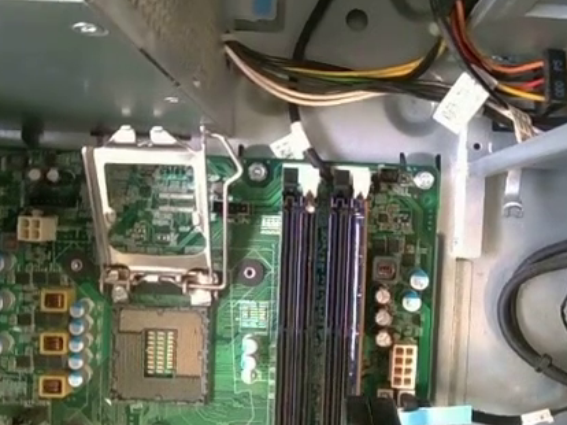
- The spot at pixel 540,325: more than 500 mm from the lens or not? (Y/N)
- N
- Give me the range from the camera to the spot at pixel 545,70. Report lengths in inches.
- Approx. 8.1 in
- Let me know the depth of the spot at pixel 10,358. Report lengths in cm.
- Approx. 24.1 cm
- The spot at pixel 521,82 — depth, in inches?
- Approx. 8.3 in
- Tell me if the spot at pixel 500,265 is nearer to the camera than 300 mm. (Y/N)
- Y
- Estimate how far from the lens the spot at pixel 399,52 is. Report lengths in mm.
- Approx. 243 mm
